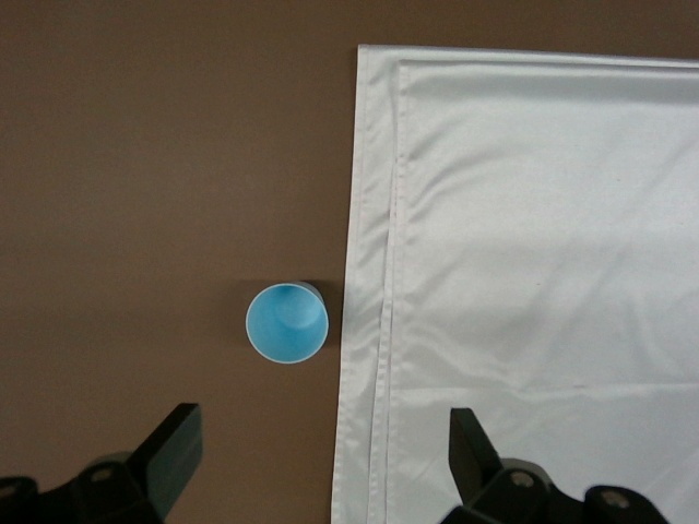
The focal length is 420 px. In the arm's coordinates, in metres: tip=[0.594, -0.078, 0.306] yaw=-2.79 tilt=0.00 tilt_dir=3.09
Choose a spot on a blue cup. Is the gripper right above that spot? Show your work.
Blue cup: at (287, 316)
Where the gripper would land: (344, 298)
Offset right in the image ~ -0.064 m
Offset up in the image ~ -0.019 m
Image right, in the arm's axes = (cos(yaw), sin(yaw)) = (cos(-2.79), sin(-2.79)) = (-0.939, -0.344)
Image up, in the arm's axes = (-sin(yaw), cos(yaw)) = (0.344, -0.939)
Move = offset right * image right + offset up * image up = -0.064 * (-0.939, -0.344) + (-0.019) * (0.344, -0.939) = (0.054, 0.040) m
New position = tip + move = (0.594, -0.078) + (0.054, 0.040) = (0.648, -0.038) m
Length of the move = sqrt(0.054**2 + 0.040**2) = 0.067 m
Lined up (within 0.02 m)? 0.067 >= 0.02, so no
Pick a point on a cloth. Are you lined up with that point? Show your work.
Cloth: at (522, 275)
Where the gripper would land: (344, 298)
Offset right in the image ~ 0.199 m
Offset up in the image ~ 0.022 m
Image right, in the arm's axes = (cos(yaw), sin(yaw)) = (cos(-2.79), sin(-2.79)) = (-0.939, -0.344)
Image up, in the arm's axes = (-sin(yaw), cos(yaw)) = (0.344, -0.939)
Move = offset right * image right + offset up * image up = 0.199 * (-0.939, -0.344) + 0.022 * (0.344, -0.939) = (-0.179, -0.089) m
New position = tip + move = (0.594, -0.078) + (-0.179, -0.089) = (0.415, -0.167) m
Length of the move = sqrt((-0.179)**2 + (-0.089)**2) = 0.200 m
Lined up (within 0.02 m)? 0.200 >= 0.02, so no
